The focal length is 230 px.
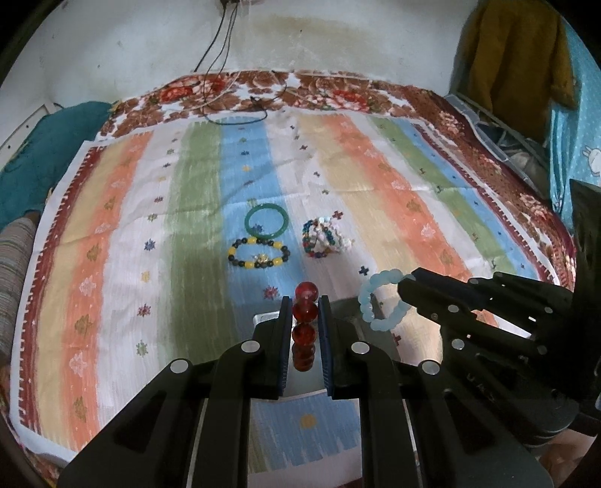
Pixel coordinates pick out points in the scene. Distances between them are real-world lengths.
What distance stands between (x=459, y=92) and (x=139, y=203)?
60.54 inches

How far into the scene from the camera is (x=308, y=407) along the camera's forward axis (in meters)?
0.22

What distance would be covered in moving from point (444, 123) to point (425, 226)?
796 mm

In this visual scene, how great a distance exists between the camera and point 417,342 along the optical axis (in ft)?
0.92

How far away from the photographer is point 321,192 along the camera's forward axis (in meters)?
0.43

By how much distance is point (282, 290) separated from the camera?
313mm

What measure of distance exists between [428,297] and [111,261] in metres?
0.43

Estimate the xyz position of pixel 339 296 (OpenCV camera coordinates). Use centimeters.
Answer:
(4.8, 6.9, 31.8)

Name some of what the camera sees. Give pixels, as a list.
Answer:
- shiny metal tray [371,338]

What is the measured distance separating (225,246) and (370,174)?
357 millimetres

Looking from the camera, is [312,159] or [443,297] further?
[312,159]

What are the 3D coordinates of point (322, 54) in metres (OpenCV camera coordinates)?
(0.078, -0.830, 0.732)

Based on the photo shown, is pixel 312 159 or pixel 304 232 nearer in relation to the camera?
pixel 304 232

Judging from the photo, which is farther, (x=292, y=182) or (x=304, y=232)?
(x=292, y=182)

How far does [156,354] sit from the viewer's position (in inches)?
8.82

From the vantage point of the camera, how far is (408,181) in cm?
51.4

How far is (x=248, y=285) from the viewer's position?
1.017 feet

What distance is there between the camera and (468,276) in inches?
14.33
